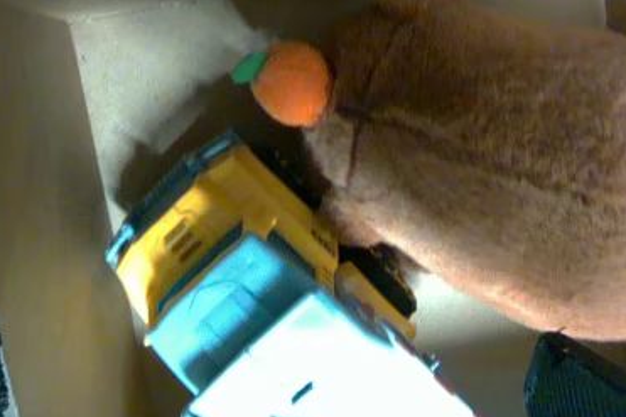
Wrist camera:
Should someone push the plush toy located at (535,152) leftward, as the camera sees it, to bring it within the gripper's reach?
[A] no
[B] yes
B

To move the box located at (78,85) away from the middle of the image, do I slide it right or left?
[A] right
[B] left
B

